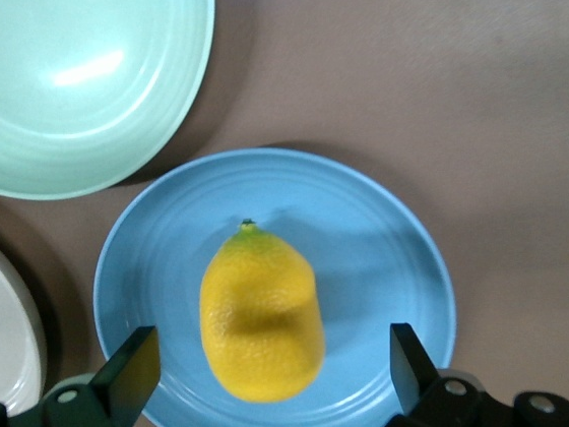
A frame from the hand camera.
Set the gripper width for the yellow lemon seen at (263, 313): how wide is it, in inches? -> 2.2 in
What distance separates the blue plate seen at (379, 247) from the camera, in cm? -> 21.2 cm
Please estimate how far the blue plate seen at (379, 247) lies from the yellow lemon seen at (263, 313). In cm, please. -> 7.6 cm
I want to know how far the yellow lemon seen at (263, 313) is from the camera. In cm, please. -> 16.8 cm
